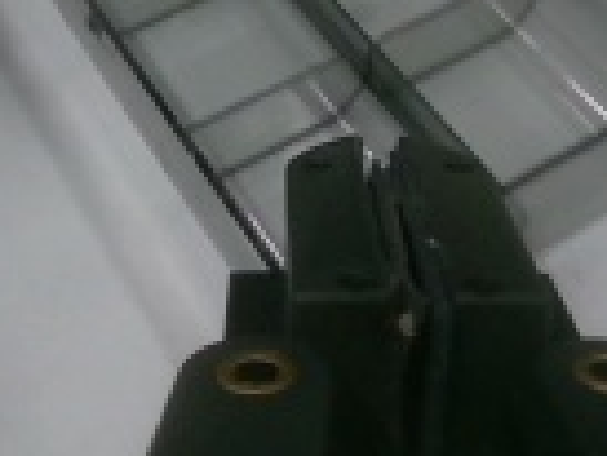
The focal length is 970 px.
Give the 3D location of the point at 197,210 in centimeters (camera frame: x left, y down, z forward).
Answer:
(2.7, -0.5, 24.3)

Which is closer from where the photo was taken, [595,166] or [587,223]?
[595,166]

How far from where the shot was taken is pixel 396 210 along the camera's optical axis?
0.314 feet

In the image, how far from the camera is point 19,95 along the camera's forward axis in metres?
0.27

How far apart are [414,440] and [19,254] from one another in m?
0.18

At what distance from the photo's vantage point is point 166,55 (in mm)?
273

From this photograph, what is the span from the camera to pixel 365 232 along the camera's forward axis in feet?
0.29

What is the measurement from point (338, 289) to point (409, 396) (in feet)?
0.04

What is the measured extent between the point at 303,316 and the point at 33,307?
16.8cm

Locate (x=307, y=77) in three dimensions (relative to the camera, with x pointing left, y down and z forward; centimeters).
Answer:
(-0.1, -4.2, 26.8)

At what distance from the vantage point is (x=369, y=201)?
9.6 cm

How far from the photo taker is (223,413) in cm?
7.0

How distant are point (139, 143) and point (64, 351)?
62mm

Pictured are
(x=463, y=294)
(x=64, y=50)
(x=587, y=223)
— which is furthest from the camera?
(x=64, y=50)

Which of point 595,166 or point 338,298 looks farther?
point 595,166

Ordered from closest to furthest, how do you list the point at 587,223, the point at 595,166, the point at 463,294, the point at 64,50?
the point at 463,294 < the point at 595,166 < the point at 587,223 < the point at 64,50

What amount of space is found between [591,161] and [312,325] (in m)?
0.15

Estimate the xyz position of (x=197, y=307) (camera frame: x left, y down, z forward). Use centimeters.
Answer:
(2.6, 1.9, 23.4)

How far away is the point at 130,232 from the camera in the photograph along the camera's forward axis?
244 mm

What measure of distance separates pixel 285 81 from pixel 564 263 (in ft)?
0.29

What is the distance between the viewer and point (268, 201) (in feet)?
0.81

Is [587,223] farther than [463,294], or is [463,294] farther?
[587,223]

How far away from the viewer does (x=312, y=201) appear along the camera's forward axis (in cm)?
9.5
